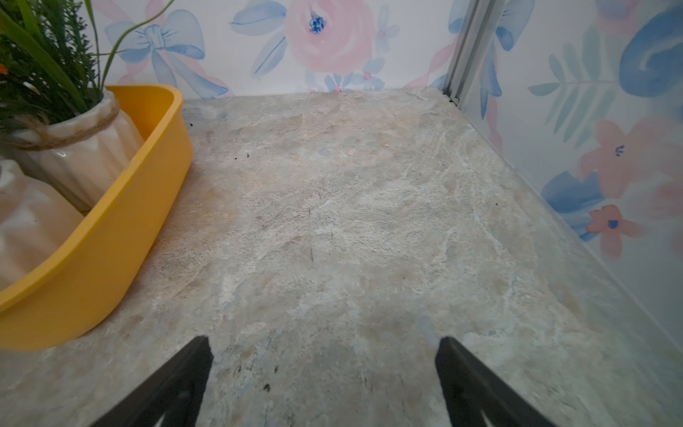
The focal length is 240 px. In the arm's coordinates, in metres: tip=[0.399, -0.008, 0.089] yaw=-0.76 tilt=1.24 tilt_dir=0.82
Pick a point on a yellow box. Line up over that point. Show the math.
Yellow box: at (65, 297)
Spot straight below the gripper: (329, 393)
Gap right in the picture ≈ -0.162 m
Gap up in the picture ≈ 0.036 m
Picture right, in the arm's axes = (cos(yaw), sin(yaw)) = (cos(-0.76), sin(-0.76)) = (0.725, -0.689)
Picture up, in the arm's axes = (-sin(yaw), cos(yaw)) = (0.689, 0.725)
Move = gap right × picture right + gap up × picture up = -0.162 × (0.725, -0.689) + 0.036 × (0.689, 0.725) = (-0.093, 0.138) m
New position = tip + move = (0.399, -0.008) + (-0.093, 0.138) = (0.306, 0.130) m
Length of the move = √((-0.093)² + 0.138²) = 0.166 m
Lined up to begin with (within 0.02 m)? 0.166 ≥ 0.02, so no
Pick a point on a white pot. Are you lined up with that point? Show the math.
White pot: at (81, 166)
Spot straight below the gripper: (329, 393)
Gap right in the picture ≈ -0.224 m
Gap up in the picture ≈ 0.147 m
Picture right, in the arm's axes = (cos(yaw), sin(yaw)) = (cos(-0.76), sin(-0.76)) = (0.725, -0.689)
Picture up, in the arm's axes = (-sin(yaw), cos(yaw)) = (0.689, 0.725)
Move = gap right × picture right + gap up × picture up = -0.224 × (0.725, -0.689) + 0.147 × (0.689, 0.725) = (-0.061, 0.261) m
New position = tip + move = (0.399, -0.008) + (-0.061, 0.261) = (0.338, 0.253) m
Length of the move = √((-0.061)² + 0.261²) = 0.268 m
Lined up (within 0.02 m)? 0.268 ≥ 0.02, so no
